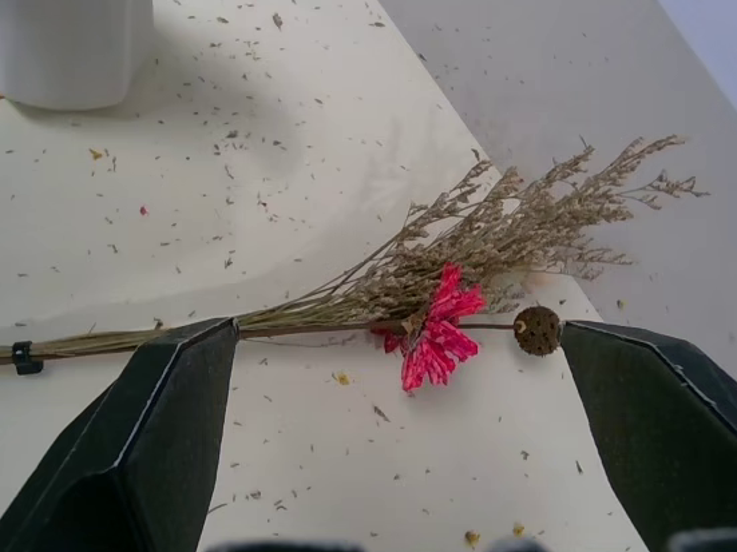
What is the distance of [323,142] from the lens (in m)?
0.29

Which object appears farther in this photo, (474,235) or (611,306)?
(611,306)

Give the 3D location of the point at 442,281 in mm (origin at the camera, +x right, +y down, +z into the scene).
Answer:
(31, 2, 222)

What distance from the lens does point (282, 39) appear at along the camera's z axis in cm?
30.7

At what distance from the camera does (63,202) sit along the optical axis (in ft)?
0.71

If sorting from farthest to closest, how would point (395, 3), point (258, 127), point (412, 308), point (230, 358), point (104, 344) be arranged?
point (395, 3), point (258, 127), point (412, 308), point (104, 344), point (230, 358)

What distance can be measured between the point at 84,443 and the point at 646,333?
81mm

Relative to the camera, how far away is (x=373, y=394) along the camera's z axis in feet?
0.82

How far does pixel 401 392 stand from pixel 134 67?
191 millimetres

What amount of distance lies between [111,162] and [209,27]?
0.10 metres

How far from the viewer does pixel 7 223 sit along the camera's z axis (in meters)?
0.20

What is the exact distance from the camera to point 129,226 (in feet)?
0.74

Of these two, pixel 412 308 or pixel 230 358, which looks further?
pixel 412 308

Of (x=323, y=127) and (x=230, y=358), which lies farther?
(x=323, y=127)

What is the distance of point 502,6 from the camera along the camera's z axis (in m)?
0.43

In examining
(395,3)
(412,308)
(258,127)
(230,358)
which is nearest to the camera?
(230,358)

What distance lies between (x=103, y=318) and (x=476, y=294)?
0.15 m

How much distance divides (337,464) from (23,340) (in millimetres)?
135

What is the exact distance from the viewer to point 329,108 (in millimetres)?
306

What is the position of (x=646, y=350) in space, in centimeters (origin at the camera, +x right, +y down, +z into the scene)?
(4.0, 1.1, 7.7)

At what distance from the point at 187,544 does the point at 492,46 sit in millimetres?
415

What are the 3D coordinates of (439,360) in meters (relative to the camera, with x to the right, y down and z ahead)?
(0.028, 0.033, 0.209)

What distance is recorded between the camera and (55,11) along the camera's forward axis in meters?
0.18
